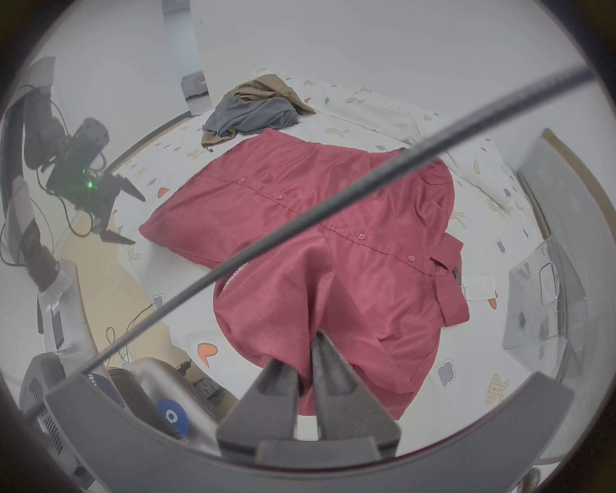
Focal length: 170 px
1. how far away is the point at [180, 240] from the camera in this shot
~284 mm
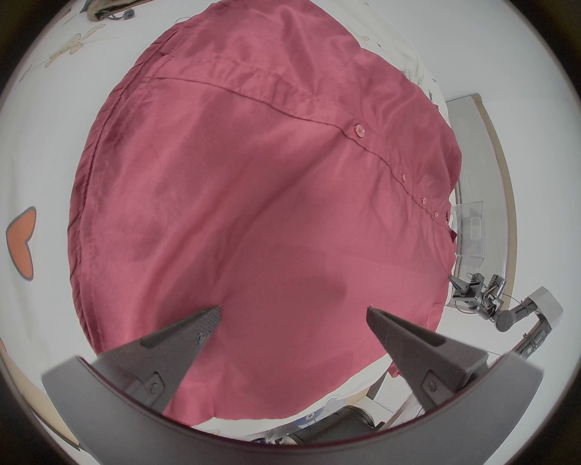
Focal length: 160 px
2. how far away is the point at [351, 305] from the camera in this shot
~124 mm
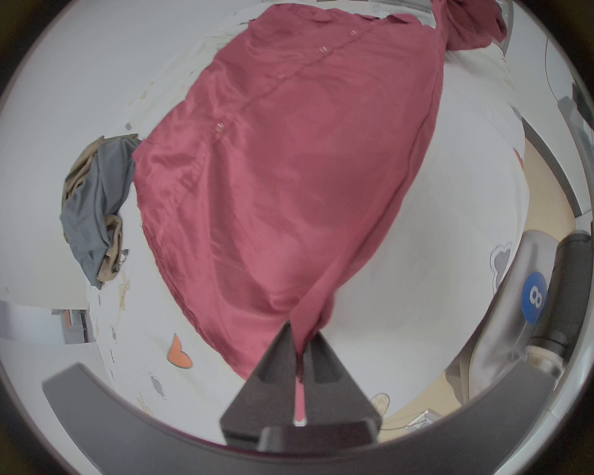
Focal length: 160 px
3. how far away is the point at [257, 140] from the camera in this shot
~140 mm
